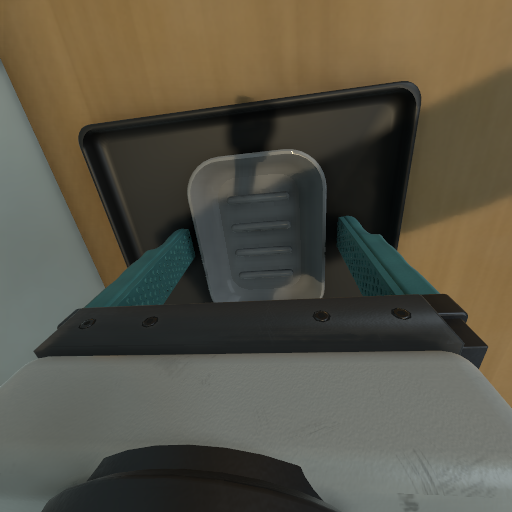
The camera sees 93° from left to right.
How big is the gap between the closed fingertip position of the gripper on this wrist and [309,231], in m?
0.035

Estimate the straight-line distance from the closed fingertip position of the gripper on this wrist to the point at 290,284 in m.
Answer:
0.049

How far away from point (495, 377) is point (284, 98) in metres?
0.330

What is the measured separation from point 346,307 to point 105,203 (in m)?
0.179

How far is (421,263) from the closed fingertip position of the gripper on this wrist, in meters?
0.131

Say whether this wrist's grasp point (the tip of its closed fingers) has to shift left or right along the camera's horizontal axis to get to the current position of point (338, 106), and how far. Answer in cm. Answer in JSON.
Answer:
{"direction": "right", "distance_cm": 4.6}

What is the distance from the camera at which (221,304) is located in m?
0.077

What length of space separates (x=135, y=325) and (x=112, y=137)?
0.502 feet

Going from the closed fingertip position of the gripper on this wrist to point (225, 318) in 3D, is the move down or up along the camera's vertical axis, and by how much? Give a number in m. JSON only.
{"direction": "down", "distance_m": 0.032}

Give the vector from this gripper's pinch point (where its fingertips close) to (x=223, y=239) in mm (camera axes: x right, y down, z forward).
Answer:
(-30, 1, 4)

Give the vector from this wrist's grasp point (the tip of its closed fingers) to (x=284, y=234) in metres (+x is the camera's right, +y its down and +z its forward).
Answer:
(0.017, -0.002, -0.001)

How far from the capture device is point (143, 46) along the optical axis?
147 millimetres

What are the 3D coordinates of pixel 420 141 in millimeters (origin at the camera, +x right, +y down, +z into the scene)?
(107, -75, 159)

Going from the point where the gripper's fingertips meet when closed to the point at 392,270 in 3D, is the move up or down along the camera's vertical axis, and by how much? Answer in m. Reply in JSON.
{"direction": "down", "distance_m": 0.020}

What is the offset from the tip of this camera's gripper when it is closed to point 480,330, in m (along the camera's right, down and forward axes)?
(0.200, 0.082, 0.038)

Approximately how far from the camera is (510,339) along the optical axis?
0.738 feet

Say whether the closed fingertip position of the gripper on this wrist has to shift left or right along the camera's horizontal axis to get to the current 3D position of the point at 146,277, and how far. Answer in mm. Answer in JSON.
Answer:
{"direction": "left", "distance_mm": 61}

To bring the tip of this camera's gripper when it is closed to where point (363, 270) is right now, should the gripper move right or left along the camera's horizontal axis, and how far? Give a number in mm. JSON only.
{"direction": "right", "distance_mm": 49}

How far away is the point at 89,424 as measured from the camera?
0.047 m

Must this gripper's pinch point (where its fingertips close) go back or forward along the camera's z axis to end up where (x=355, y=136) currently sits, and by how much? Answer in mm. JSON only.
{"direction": "back", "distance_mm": 28}
